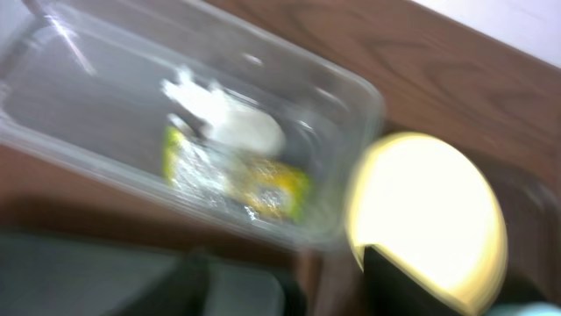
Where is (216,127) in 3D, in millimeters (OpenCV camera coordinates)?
(-61, -28, 263)

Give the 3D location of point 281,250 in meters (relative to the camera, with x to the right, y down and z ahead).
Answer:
(-0.001, 0.088, 0.274)

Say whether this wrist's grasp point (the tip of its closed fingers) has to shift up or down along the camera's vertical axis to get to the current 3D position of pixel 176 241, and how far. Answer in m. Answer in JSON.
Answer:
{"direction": "down", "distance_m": 0.041}

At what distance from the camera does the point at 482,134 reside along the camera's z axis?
37.1 centimetres

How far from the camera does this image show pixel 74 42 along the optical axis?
0.274 metres

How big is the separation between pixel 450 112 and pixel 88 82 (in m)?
0.416

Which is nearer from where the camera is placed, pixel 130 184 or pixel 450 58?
pixel 130 184

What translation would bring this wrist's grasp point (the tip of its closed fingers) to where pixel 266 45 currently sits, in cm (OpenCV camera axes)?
(-1.1, -12.2, 12.6)

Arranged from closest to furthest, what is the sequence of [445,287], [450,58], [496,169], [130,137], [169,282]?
[169,282] < [130,137] < [445,287] < [496,169] < [450,58]

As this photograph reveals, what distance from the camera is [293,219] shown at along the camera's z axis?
10.78 inches

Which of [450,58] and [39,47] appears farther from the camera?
[450,58]

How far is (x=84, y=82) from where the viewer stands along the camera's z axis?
0.882ft

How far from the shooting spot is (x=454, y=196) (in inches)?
13.00

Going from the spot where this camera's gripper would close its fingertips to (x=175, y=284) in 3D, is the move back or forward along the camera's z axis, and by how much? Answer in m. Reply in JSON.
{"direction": "back", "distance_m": 0.021}

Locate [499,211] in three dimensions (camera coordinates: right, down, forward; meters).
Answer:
(0.265, 0.065, 0.344)

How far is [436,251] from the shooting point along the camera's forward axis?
1.015 ft

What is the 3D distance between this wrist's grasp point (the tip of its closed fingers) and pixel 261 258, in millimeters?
184

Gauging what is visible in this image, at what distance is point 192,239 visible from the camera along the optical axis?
0.259 m

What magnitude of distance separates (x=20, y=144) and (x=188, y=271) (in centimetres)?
26.4

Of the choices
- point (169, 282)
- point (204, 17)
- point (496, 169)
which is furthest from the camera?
point (496, 169)

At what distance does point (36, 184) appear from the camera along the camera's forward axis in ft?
0.795

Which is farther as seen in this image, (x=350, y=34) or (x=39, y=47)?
(x=350, y=34)

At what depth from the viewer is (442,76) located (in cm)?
38.0

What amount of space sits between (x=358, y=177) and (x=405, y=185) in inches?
2.51

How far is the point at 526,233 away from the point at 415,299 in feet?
1.301

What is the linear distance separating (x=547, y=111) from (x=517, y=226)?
0.192 m

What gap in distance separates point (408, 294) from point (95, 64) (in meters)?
0.322
